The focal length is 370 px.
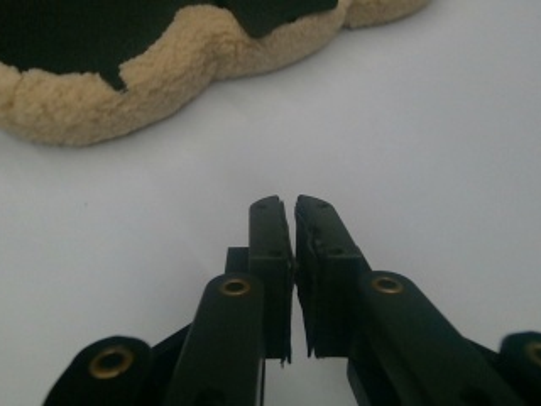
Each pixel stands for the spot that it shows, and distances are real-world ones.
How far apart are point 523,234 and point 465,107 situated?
75 mm

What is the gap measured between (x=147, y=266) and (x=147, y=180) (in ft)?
0.132

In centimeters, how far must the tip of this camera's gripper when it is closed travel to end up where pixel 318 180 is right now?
6.7

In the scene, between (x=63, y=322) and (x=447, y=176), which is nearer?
(x=63, y=322)

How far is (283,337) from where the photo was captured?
0.238 feet

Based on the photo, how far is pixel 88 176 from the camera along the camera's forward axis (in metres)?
0.163

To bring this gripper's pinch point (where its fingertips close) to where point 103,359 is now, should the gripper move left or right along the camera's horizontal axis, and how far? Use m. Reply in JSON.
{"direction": "left", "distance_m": 0.030}

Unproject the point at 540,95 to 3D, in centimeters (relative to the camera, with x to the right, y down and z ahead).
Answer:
(15.5, -6.2, 21.6)

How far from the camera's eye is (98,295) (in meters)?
0.141

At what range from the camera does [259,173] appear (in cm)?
17.3

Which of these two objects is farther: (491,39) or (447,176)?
(491,39)

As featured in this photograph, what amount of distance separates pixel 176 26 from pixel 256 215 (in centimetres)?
12.2

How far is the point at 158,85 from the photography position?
0.164 meters

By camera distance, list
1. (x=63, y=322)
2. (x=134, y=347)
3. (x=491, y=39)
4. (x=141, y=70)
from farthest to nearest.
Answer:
(x=491, y=39) → (x=141, y=70) → (x=63, y=322) → (x=134, y=347)

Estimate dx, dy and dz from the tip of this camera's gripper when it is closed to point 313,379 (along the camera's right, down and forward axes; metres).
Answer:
(0.011, 0.059, 0.024)

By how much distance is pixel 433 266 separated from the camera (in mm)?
162

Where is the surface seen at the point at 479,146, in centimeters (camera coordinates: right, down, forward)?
(10.8, -3.0, 19.5)

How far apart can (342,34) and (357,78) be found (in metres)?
0.036

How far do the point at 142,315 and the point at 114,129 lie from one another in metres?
0.085

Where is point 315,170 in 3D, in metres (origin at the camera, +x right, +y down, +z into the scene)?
(0.021, -0.016, 0.177)

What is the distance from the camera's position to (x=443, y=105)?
0.205 metres

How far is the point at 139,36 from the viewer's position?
16.8cm

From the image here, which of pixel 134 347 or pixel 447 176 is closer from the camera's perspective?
pixel 134 347

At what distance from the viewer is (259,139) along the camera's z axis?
0.181 m

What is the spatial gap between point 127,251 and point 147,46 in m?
0.093

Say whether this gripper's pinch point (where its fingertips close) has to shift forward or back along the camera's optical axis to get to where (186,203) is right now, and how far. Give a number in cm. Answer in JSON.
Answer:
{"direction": "forward", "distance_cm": 5.0}

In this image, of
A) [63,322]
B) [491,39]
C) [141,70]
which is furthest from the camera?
[491,39]
